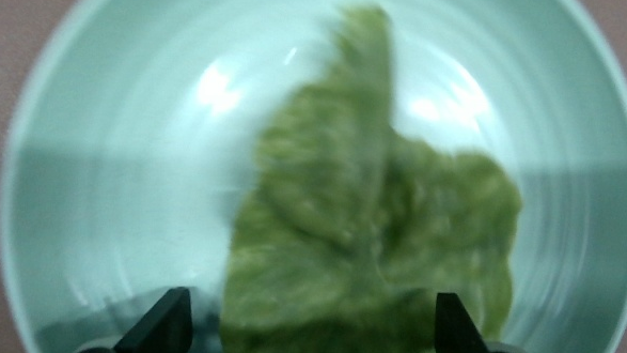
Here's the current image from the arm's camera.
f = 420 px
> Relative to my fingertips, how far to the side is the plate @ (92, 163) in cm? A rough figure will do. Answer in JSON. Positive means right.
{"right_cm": -7}
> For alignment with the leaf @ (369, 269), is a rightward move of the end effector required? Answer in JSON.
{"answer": true}
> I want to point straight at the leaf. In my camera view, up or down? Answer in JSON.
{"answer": "up"}
